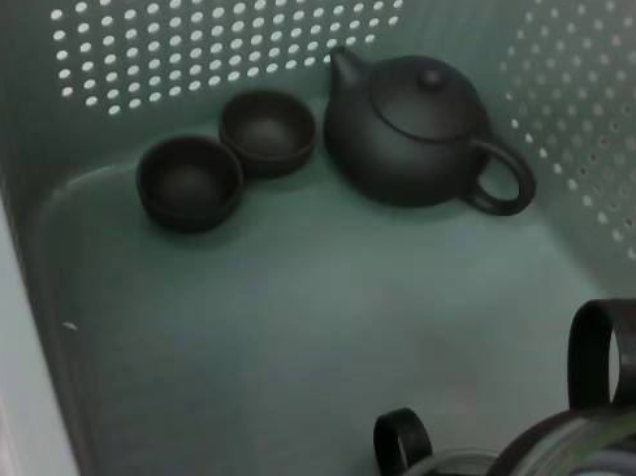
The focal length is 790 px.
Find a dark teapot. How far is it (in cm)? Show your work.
Location: (407, 137)
Edge pixels: (423, 204), (440, 62)
Size in pixels = sqrt((440 - 423)**2 + (204 - 62)**2) = 143 px
True size ~ 6.7 cm
Depth = focal length * true size / size in pixels = 790 * 6.7 / 143 = 37.0 cm
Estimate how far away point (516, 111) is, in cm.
38.7
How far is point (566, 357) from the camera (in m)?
0.344
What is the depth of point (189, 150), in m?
0.371
